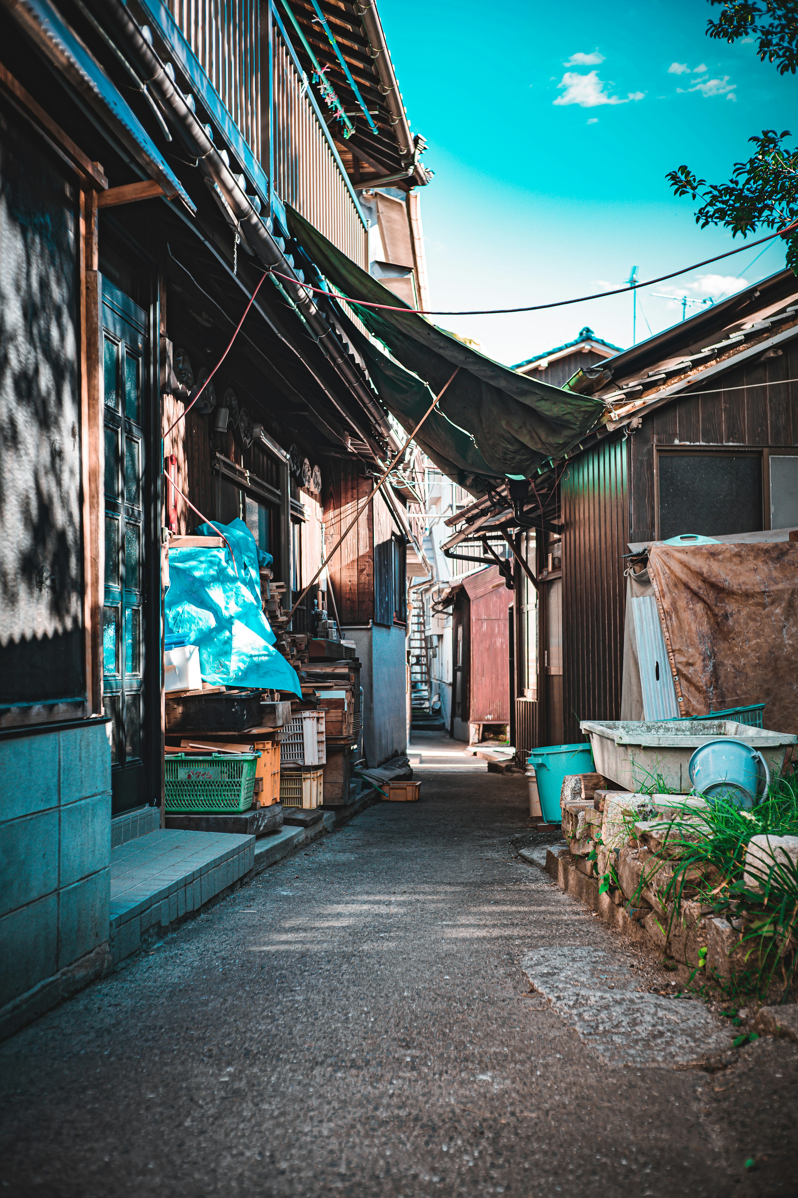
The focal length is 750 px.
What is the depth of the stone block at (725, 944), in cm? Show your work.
Edges: (723, 918), (724, 978)
Physical span ≈ 26.8 cm
Apparent span = √((724 − 723)² + (978 − 918)²) = 60 px
Distance from the camera = focal length × physical span ÷ apparent span = 750 × 26.8 ÷ 60 = 335.0 cm
